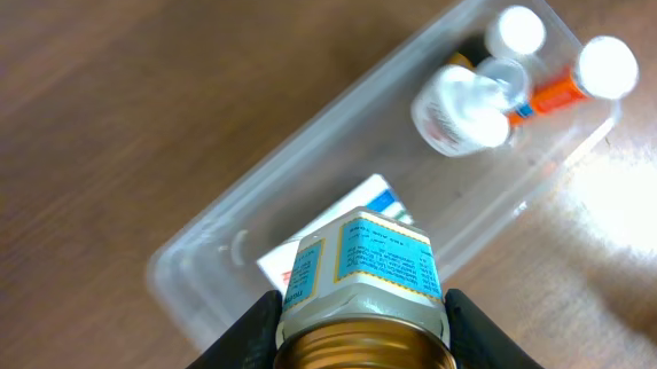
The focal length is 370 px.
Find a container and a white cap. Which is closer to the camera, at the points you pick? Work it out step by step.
Container: at (464, 195), depth ≈ 34.5 cm
White cap: at (608, 69), depth ≈ 21.1 cm
Compare the depths: 21.1 < 34.5
Answer: white cap
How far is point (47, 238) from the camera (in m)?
0.318
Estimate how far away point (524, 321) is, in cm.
34.6
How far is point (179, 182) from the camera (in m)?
0.328
